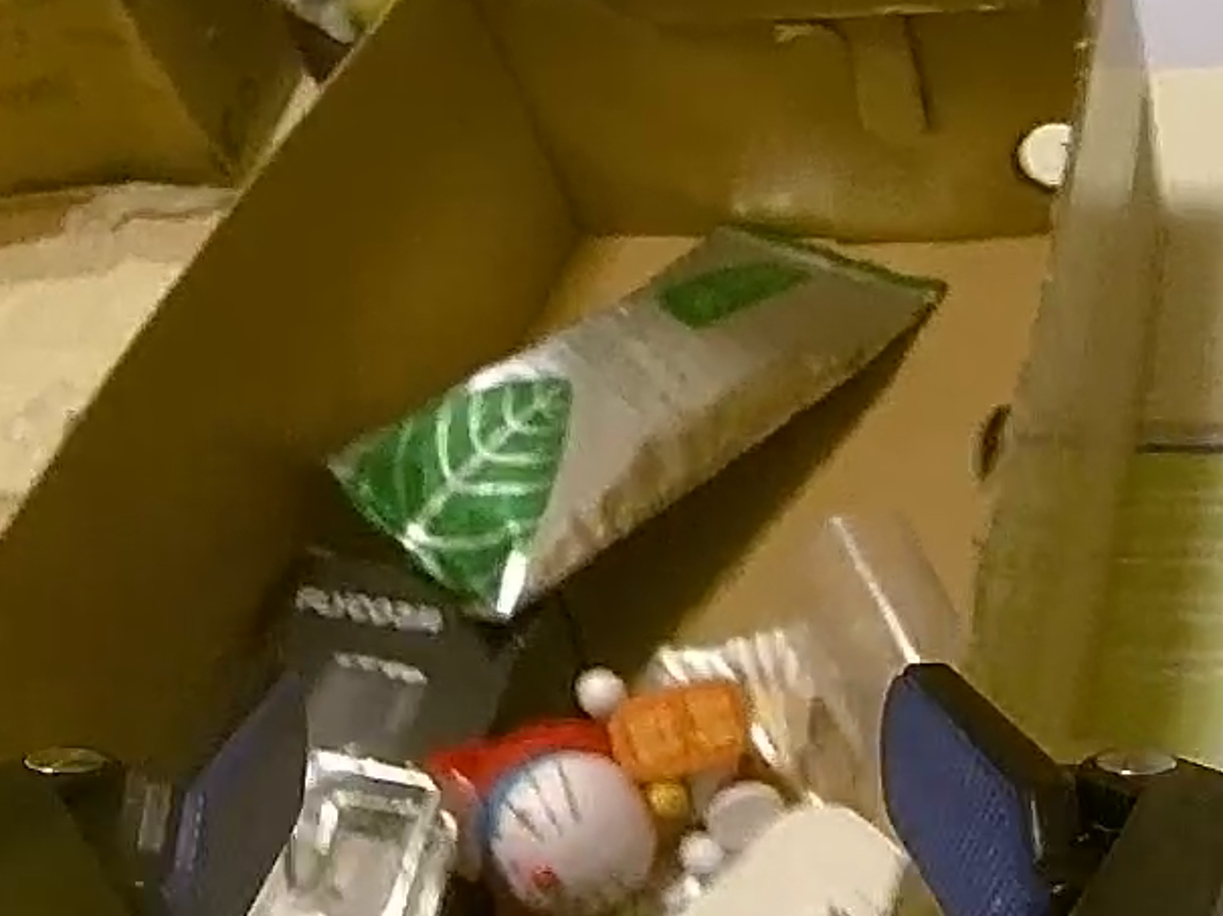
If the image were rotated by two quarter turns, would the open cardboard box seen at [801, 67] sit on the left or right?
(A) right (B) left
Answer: B
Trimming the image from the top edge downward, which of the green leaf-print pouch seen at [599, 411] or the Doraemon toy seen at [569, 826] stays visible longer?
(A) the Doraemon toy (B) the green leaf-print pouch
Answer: A
